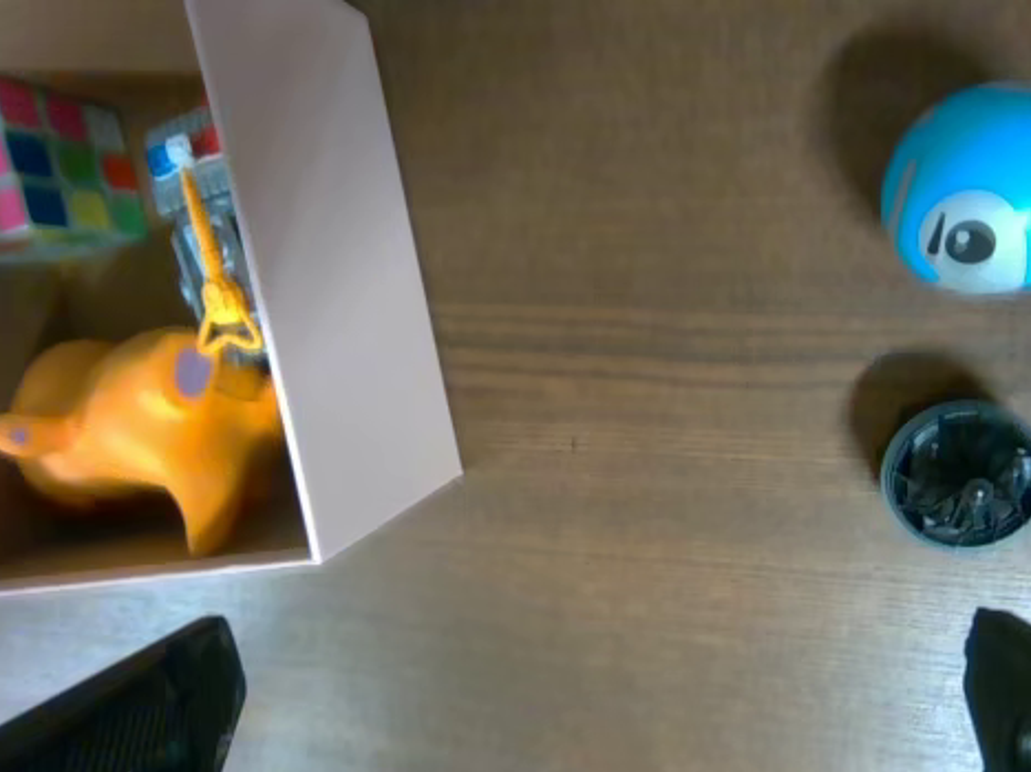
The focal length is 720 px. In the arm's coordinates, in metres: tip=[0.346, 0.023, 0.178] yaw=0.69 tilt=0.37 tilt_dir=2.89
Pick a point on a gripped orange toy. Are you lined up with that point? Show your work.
Gripped orange toy: at (144, 415)
Going straight down, the gripper lands at: (694, 421)
Error right in the image ≈ -0.172 m
Error up in the image ≈ 0.008 m
Image right, in the arm's axes = (cos(yaw), sin(yaw)) = (cos(0.69), sin(0.69)) = (0.771, 0.637)
Image up, in the arm's axes = (-sin(yaw), cos(yaw)) = (-0.637, 0.771)
Move = error right × image right + error up × image up = -0.172 × (0.771, 0.637) + 0.008 × (-0.637, 0.771) = (-0.138, -0.103) m
Target = tip + move = (0.346, 0.023) + (-0.138, -0.103) = (0.208, -0.080) m
Distance to move = √((-0.138)² + (-0.103)²) = 0.172 m
Lined up (within 0.02 m)? 0.172 ≥ 0.02, so no
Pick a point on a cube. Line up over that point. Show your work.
Cube: at (7, 153)
Going straight down, the gripper lands at: (694, 421)
Error right in the image ≈ -0.248 m
Error up in the image ≈ 0.100 m
Image right, in the arm's axes = (cos(yaw), sin(yaw)) = (cos(0.69), sin(0.69)) = (0.771, 0.637)
Image up, in the arm's axes = (-sin(yaw), cos(yaw)) = (-0.637, 0.771)
Move = error right × image right + error up × image up = -0.248 × (0.771, 0.637) + 0.100 × (-0.637, 0.771) = (-0.255, -0.081) m
Target = tip + move = (0.346, 0.023) + (-0.255, -0.081) = (0.091, -0.058) m
Distance to move = √((-0.255)² + (-0.081)²) = 0.268 m
Already lined up (within 0.02 m)? 0.268 ≥ 0.02, so no
